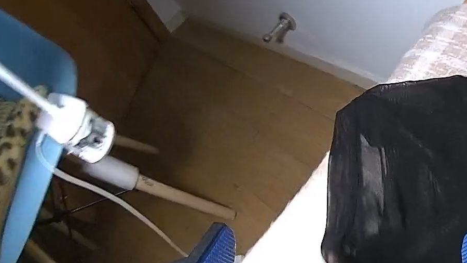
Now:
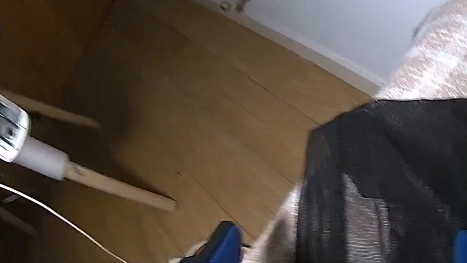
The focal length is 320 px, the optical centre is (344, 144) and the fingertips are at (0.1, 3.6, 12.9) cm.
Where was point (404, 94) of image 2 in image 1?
[399, 81]
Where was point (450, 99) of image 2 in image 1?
[431, 79]
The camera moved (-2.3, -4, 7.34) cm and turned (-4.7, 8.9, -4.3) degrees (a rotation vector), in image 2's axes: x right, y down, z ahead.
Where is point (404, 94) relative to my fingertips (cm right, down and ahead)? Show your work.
Match in image 1: (399, 81)
Lens distortion: small
Corrected for the turn = (399, 81) rotated by (4.7, -8.9, 4.3) degrees = (355, 57)
Shift in x = 355 - 404 = -49 px
Pixels from centre = 355 - 344 = 11 px
Depth = (focal length * move right - pixels from centre * move ahead) / shift = (320 * (-2.3) - 11 * 7.34) / (-49) = (-736 - 80.74) / (-49) = -816.74 / (-49) = 16.7 cm
Right of the camera = (x - centre x) * depth / focal length = (404 - 344) * 16.7 / 320 = 3.1 cm
Down from the camera = (y - centre y) * depth / focal length = (94 - 144) * 16.7 / 320 = -2.6 cm
Offset = (right, down, depth) - fingertips = (3.1, -2.6, 16.7) - (0.1, 3.6, 12.9) = (3.0, -6.2, 3.8) cm
Between the fingers? no
